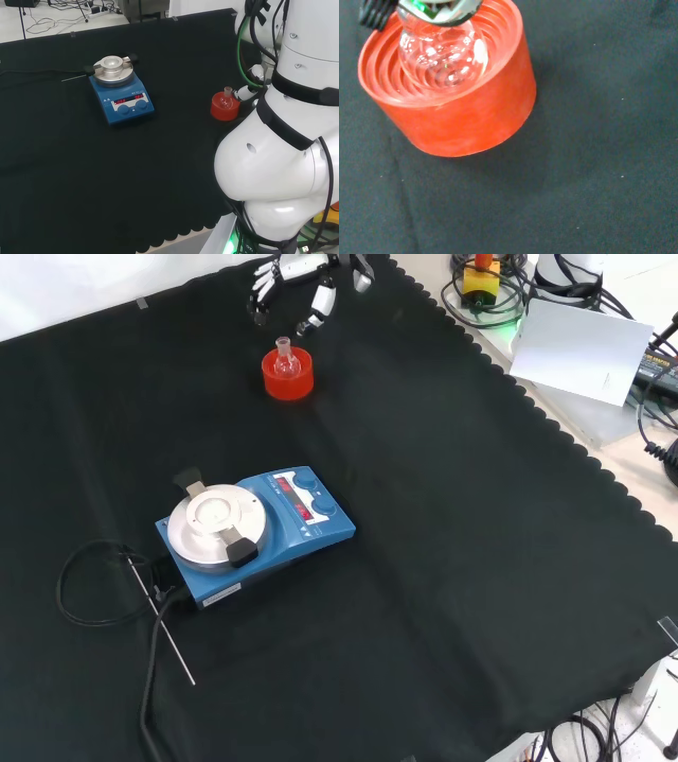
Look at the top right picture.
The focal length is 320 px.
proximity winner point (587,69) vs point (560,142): point (560,142)
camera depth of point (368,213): 18.2 cm
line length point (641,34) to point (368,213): 20.4 cm
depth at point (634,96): 19.2 cm
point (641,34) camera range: 22.0 cm
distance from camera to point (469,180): 18.1 cm
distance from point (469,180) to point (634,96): 10.8 cm
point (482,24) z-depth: 19.8 cm
